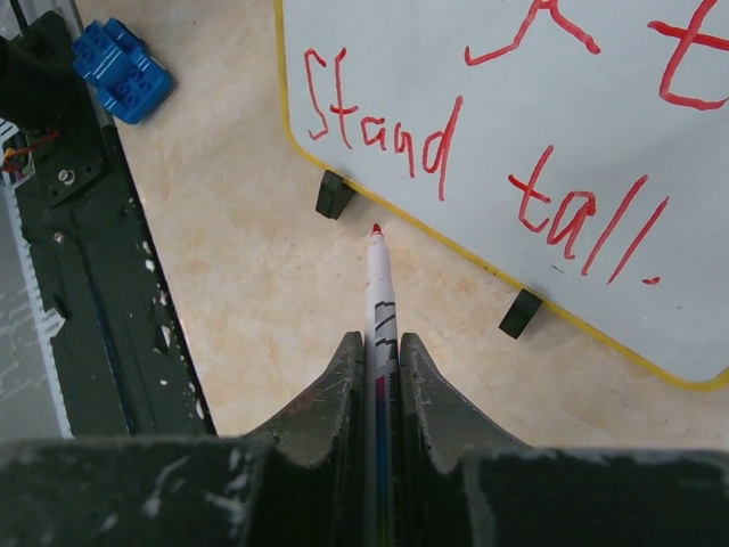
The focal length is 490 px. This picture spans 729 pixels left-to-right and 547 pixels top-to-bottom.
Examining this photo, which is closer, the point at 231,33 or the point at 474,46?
the point at 474,46

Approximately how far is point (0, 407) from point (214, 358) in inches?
8.45

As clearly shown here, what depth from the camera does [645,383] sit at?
264 millimetres

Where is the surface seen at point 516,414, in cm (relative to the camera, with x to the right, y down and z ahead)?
(9.1, 8.4, 28.7)

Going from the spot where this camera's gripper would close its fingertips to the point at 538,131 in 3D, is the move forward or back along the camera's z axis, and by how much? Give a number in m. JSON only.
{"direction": "forward", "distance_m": 0.066}

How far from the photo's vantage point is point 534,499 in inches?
1.22

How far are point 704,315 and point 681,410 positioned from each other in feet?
0.253

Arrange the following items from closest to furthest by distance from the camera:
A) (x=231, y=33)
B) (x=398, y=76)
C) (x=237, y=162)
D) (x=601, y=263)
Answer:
(x=601, y=263), (x=398, y=76), (x=237, y=162), (x=231, y=33)

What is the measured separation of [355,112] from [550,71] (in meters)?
0.123

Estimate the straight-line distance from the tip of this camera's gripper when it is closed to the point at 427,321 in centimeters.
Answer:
17.3

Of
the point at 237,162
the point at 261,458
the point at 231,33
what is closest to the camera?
the point at 261,458

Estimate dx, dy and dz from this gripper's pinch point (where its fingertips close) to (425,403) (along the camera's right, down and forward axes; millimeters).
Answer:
(4, 2, -60)

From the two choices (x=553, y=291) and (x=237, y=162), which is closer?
(x=553, y=291)

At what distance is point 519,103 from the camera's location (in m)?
0.214

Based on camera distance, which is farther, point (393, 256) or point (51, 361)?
point (51, 361)

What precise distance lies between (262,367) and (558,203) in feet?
0.761

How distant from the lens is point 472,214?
0.891 ft

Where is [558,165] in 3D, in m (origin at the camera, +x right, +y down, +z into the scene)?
(0.088, -0.049, 0.217)

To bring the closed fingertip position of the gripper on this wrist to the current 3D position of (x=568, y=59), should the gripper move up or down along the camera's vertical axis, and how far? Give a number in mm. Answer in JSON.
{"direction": "up", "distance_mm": 106}

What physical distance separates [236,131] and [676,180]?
0.323 meters

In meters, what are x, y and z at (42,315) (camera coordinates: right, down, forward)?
(-0.275, 0.036, 0.440)

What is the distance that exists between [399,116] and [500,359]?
15.5cm

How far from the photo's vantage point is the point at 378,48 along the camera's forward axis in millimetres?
252

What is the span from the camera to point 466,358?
0.304m

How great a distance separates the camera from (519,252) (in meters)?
0.263

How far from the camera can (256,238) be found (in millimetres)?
378

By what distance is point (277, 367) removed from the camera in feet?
1.158
